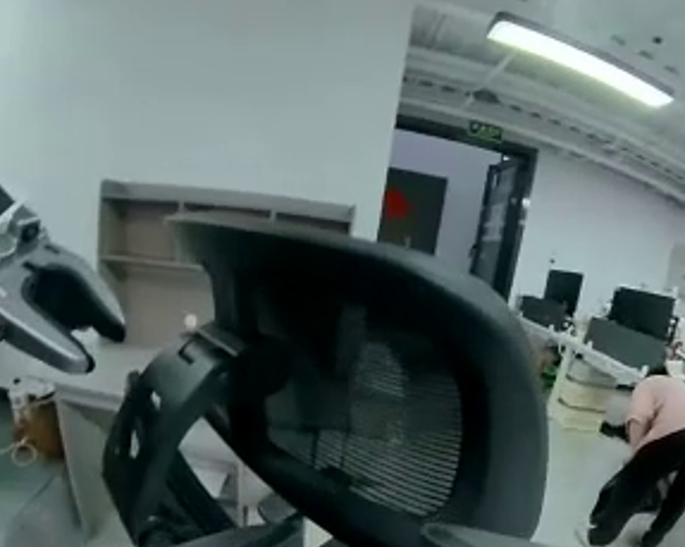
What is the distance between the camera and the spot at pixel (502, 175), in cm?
438.1 cm
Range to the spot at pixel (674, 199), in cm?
393.1 cm
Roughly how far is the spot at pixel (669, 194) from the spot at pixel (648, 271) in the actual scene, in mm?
1053 mm
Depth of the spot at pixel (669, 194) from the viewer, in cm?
375.9 cm
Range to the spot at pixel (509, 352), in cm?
14.7 cm
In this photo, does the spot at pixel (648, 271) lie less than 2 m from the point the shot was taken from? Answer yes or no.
no
